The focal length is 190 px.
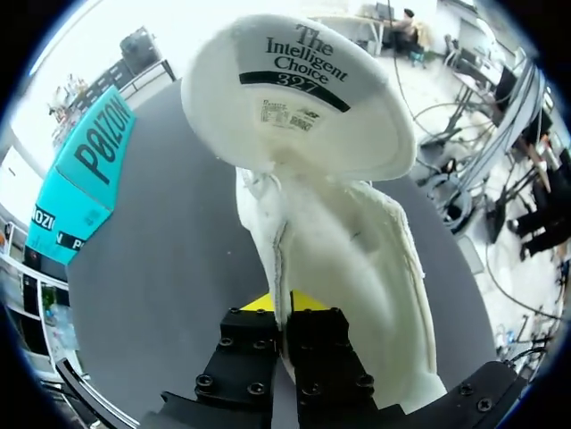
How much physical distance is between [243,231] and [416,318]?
0.613ft

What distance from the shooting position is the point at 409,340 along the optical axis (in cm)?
11.2

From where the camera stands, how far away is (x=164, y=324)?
0.157 m

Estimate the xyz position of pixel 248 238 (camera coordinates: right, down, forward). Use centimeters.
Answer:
(-3.8, 1.9, 18.9)

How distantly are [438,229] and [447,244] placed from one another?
2.2cm

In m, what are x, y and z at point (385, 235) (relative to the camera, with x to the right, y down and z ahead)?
(0.083, 0.014, 0.142)

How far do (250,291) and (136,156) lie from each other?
1.207 feet

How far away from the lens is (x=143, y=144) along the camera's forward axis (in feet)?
0.991

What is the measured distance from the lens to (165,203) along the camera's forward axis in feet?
0.730

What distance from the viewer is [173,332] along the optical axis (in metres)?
0.153

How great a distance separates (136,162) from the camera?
0.280 meters

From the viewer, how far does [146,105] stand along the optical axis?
0.416 m

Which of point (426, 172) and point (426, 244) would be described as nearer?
point (426, 244)

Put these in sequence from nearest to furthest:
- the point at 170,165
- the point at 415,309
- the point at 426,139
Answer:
the point at 415,309 < the point at 170,165 < the point at 426,139

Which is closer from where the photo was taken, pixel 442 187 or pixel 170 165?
pixel 170 165

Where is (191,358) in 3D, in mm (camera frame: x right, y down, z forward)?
(-101, 148, 140)

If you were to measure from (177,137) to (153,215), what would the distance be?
160mm

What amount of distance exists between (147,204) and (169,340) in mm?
193

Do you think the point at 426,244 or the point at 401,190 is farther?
the point at 401,190

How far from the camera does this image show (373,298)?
13.5 cm

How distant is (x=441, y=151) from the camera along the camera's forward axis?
2.287 feet

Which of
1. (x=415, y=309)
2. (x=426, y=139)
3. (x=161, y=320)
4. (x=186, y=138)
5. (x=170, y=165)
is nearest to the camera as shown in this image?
(x=415, y=309)

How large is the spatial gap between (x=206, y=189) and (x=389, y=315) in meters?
0.241
